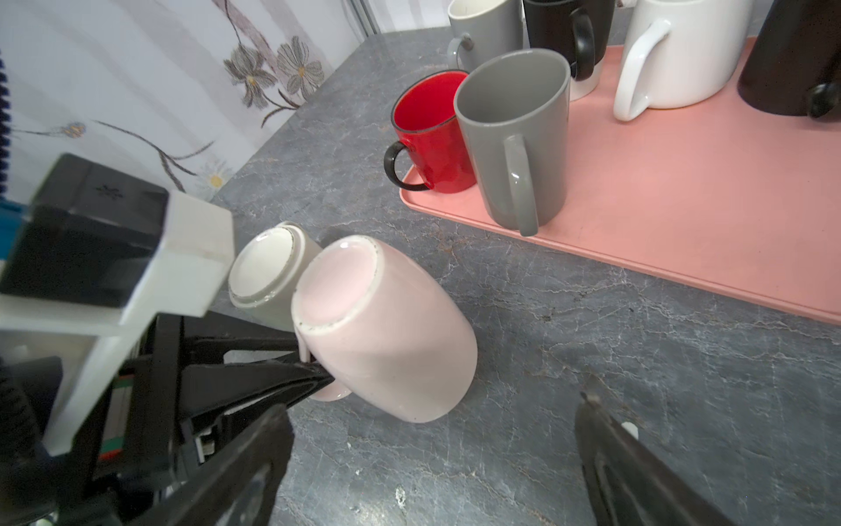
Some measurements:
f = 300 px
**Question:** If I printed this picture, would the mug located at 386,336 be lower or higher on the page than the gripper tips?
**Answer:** Higher.

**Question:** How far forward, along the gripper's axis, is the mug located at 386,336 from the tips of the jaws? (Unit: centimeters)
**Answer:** About 4.5 centimeters.

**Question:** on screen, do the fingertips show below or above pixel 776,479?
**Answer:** Above.

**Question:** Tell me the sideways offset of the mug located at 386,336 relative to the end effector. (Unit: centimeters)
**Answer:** 1.9 centimeters to the left.

